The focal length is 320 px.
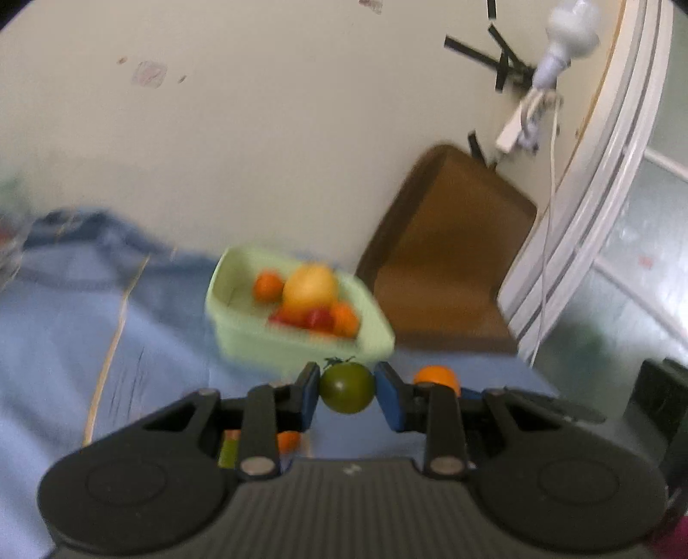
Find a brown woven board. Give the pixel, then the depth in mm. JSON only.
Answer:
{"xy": [447, 254], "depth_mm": 527}

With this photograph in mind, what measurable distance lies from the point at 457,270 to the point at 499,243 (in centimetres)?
11.2

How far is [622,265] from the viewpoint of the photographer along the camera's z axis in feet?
1.569

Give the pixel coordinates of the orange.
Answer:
[435,377]

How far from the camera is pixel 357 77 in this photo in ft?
1.057

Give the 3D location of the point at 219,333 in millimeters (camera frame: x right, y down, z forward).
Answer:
(-110, 32, 250)

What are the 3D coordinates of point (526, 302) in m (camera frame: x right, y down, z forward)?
(0.413, 0.016, 0.680)

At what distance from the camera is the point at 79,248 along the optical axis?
0.251 metres

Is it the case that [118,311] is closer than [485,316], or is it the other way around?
[118,311]

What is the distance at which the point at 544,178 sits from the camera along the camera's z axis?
0.557 metres

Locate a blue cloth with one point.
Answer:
(65, 327)

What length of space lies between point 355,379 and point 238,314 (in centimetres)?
22.8

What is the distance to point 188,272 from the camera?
0.348 meters

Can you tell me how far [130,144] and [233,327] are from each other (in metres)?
0.246

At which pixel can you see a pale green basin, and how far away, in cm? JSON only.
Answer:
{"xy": [297, 344], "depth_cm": 25.0}

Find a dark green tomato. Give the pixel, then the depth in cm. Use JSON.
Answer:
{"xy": [347, 388], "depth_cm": 14.7}

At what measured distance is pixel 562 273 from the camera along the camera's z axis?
60.3cm

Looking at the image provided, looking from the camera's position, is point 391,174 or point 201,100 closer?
point 201,100

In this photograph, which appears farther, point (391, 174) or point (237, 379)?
point (391, 174)

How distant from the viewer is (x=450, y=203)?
460 mm

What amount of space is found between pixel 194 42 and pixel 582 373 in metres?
0.850

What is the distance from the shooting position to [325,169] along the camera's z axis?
38.2 cm
